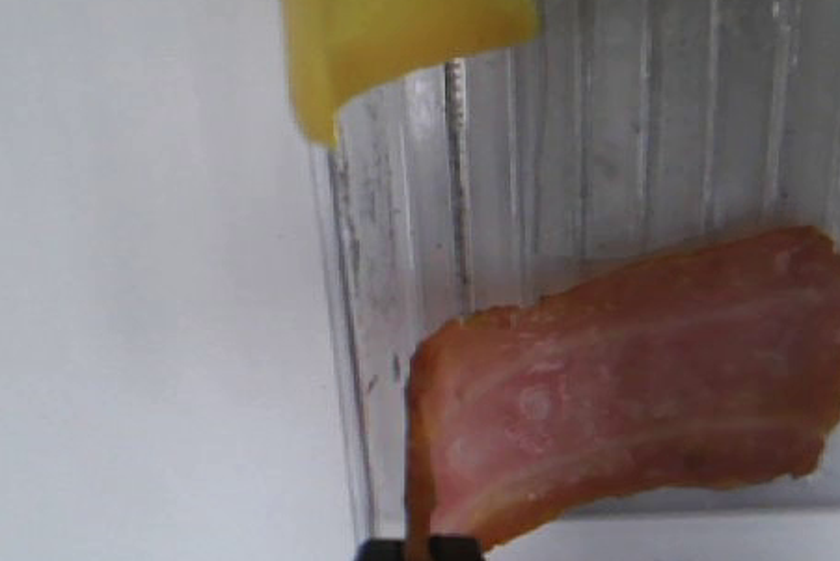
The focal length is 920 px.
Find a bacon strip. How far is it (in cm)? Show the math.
Position in the image: (699, 368)
Opposite edges: (612, 271), (662, 485)
Span in the image = √((662 - 612)² + (485 - 271)²) = 220 px
Real span ≈ 4.2 cm
Depth = focal length · real span / span in the image = 920 · 4.2 / 220 = 17.6 cm
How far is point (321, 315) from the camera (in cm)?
17.5
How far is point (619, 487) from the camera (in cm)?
17.4
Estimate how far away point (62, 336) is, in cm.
18.0
